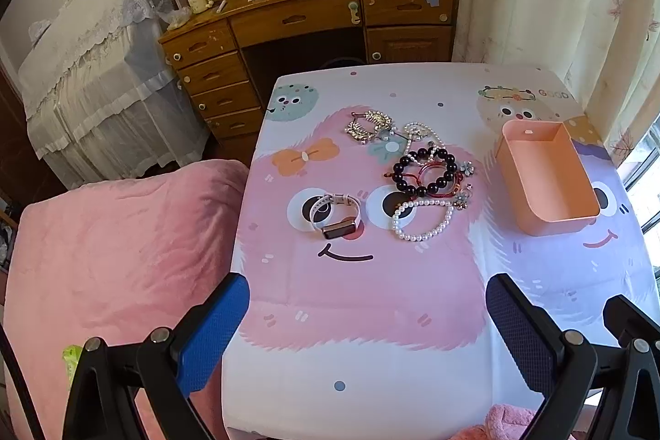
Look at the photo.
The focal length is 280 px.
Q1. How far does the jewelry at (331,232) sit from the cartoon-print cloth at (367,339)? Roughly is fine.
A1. 14cm

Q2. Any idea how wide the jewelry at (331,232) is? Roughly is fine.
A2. 7cm

